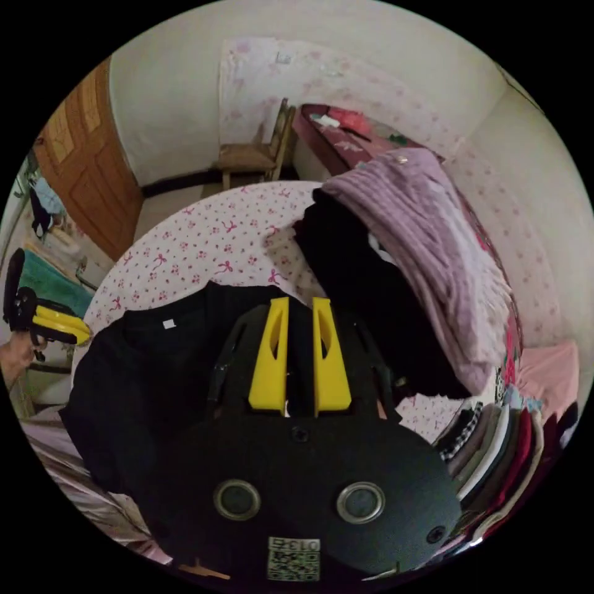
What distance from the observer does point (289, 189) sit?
46.3cm

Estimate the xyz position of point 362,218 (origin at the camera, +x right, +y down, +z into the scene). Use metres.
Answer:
(0.097, -0.124, 0.233)

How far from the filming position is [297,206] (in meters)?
0.44

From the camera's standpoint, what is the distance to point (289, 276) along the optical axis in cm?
36.2

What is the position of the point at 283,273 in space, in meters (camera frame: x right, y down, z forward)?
(-0.032, -0.058, 0.360)

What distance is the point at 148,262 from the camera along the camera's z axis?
0.30 metres

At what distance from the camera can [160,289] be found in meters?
0.29

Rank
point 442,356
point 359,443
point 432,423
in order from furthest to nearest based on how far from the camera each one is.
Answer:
point 432,423 > point 442,356 > point 359,443

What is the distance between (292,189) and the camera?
465 millimetres

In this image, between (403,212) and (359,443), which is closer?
(359,443)

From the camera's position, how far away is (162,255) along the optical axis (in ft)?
1.03

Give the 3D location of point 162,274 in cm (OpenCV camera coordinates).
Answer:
(-29.2, -5.8, 30.4)

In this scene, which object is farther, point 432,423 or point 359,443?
point 432,423

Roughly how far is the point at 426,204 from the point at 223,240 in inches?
15.56

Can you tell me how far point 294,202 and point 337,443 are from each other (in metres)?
0.52

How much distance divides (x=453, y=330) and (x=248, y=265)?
36.7 centimetres

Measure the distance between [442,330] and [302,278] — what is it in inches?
10.75

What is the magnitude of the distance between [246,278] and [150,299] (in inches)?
8.48

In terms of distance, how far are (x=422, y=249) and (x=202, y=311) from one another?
1.205ft

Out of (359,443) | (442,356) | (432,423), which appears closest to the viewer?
(359,443)

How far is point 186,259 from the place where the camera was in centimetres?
32.6

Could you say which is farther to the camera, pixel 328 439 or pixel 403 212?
pixel 403 212

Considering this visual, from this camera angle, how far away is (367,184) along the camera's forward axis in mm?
219
